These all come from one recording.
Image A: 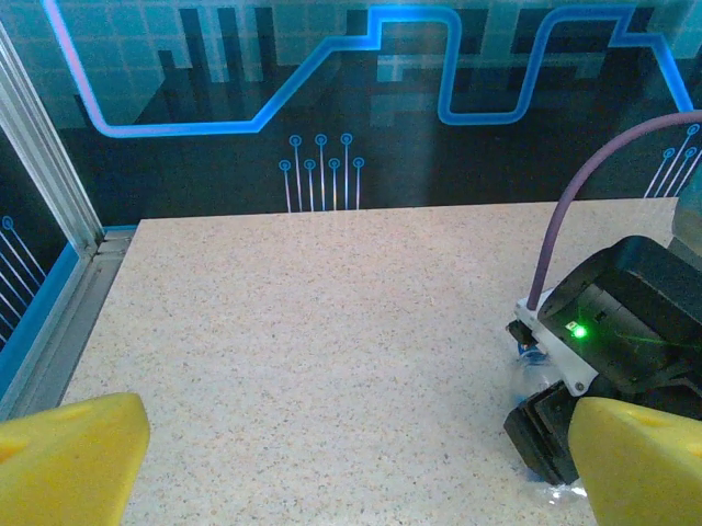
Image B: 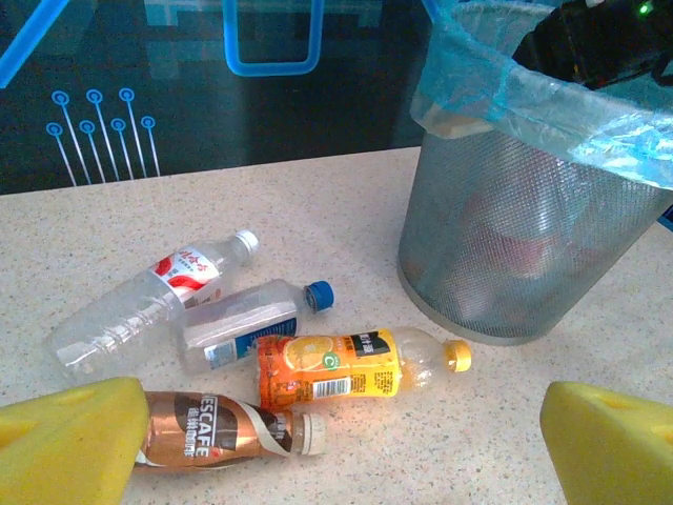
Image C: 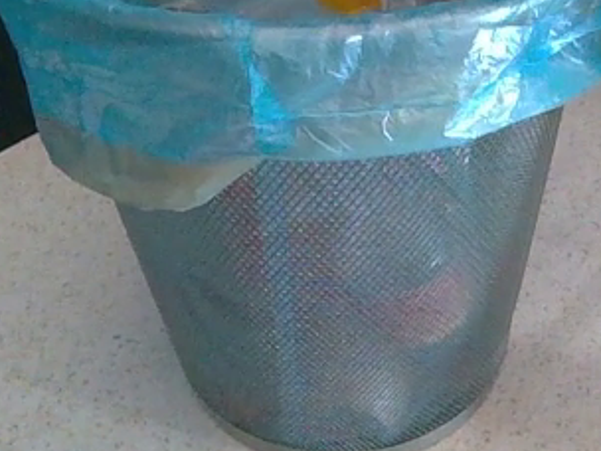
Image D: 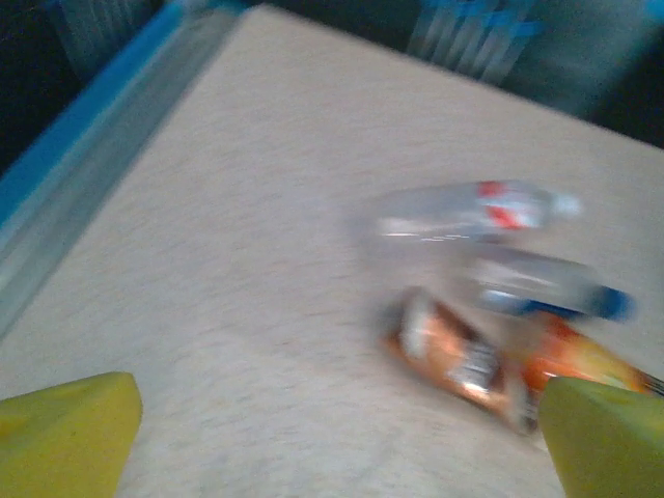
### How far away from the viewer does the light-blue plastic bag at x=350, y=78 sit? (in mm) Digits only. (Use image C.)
235

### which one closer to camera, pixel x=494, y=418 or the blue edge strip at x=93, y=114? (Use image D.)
pixel x=494, y=418

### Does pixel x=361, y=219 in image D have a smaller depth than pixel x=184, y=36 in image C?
No.

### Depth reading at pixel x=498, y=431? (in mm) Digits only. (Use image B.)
385

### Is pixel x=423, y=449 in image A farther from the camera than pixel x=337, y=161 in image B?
No.

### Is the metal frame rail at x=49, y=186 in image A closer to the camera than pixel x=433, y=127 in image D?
No.

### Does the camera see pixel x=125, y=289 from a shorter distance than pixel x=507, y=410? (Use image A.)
No.

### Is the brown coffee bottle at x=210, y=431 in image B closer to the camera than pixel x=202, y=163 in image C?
No.

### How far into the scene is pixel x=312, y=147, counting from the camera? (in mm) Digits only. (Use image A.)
621

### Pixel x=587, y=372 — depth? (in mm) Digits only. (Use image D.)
311

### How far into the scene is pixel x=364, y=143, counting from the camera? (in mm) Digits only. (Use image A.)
623

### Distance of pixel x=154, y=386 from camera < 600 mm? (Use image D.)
Yes.

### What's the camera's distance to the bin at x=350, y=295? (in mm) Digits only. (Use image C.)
332

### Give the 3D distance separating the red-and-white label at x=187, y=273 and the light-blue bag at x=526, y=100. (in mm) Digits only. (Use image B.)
323

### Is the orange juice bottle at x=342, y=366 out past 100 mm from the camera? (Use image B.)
Yes.

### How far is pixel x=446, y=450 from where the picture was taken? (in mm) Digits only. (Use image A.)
415

